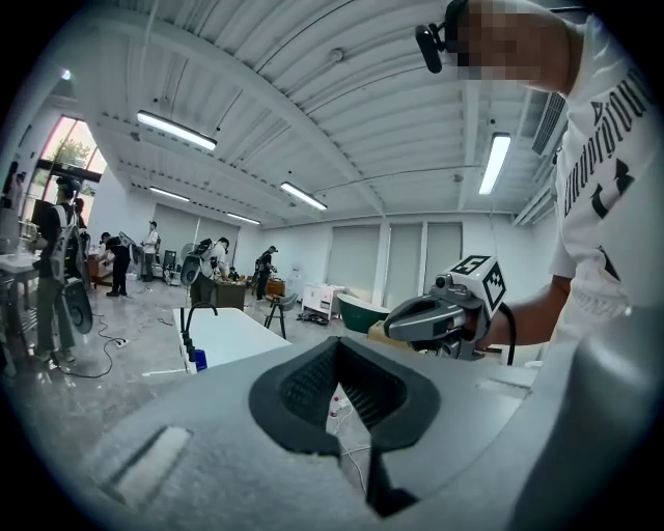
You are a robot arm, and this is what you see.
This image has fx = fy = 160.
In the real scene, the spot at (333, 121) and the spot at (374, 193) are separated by 1.84 m, point to point.
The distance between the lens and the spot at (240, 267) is 5.21 m.
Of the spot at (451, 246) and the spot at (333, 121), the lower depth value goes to the spot at (333, 121).
